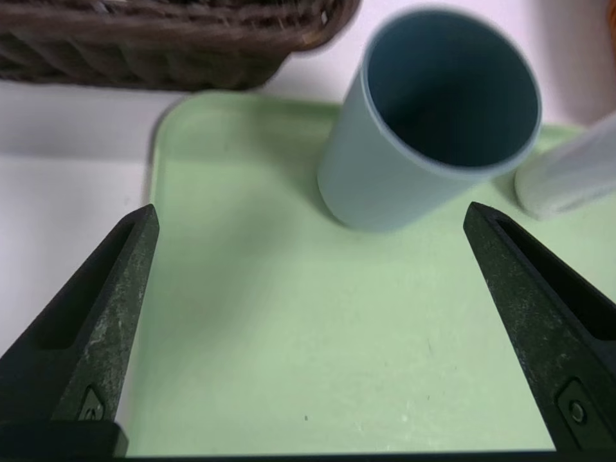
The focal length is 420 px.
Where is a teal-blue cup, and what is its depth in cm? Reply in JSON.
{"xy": [417, 127], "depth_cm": 23.1}
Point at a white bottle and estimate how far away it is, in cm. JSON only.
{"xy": [597, 165], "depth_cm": 21.1}
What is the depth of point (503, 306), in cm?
10.5
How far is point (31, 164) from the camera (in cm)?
24.1
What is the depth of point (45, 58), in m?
0.205
